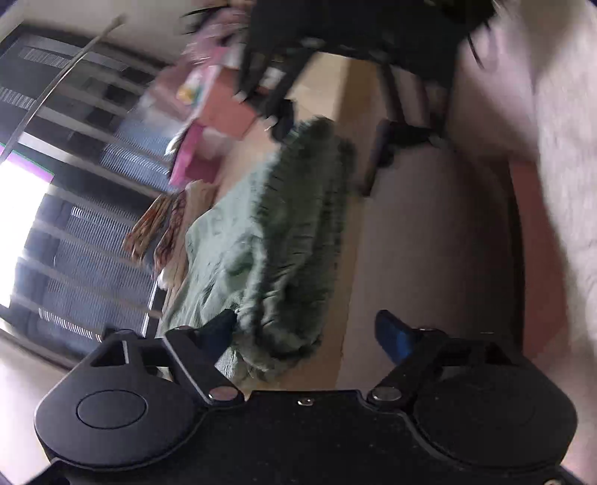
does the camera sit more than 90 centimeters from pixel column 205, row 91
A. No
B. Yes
A. No
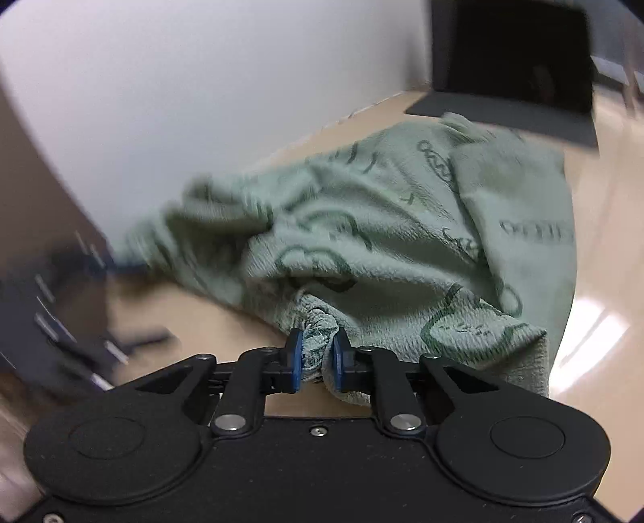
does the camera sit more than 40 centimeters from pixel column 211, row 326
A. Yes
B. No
B. No
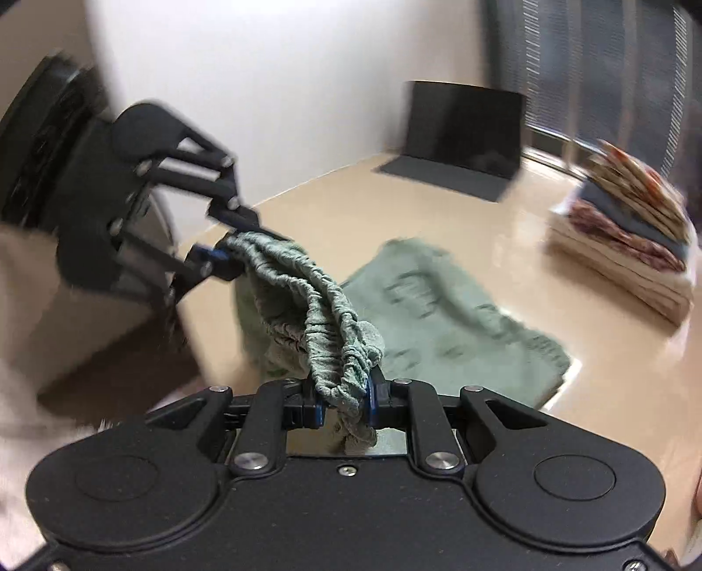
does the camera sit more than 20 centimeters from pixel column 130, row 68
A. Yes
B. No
A. Yes
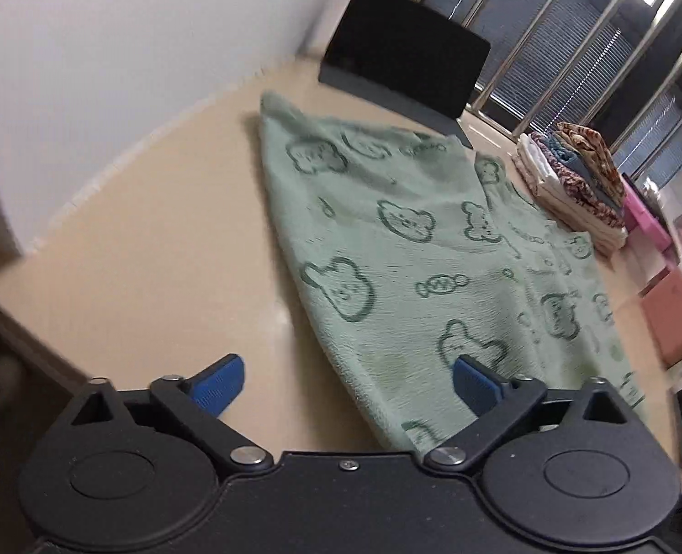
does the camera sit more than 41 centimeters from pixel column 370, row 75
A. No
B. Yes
B. Yes
